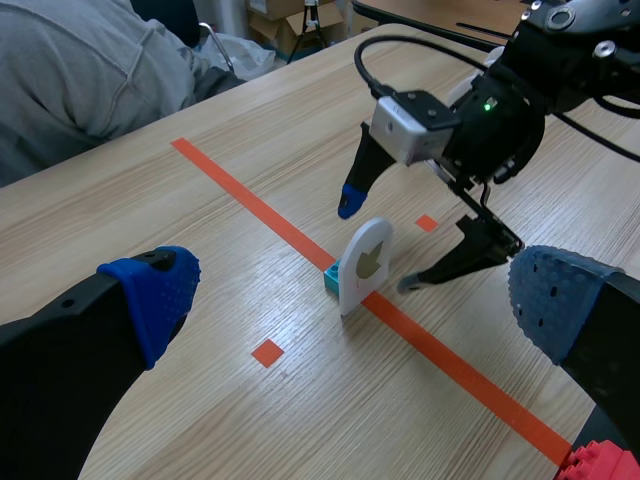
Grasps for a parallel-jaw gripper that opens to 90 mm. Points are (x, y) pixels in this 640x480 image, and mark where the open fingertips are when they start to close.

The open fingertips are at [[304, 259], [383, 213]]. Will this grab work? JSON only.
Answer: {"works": false, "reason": "misses"}

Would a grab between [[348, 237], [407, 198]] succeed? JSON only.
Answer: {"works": false, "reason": "slips"}

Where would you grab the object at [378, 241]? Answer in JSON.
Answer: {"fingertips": [[326, 277], [400, 235]]}

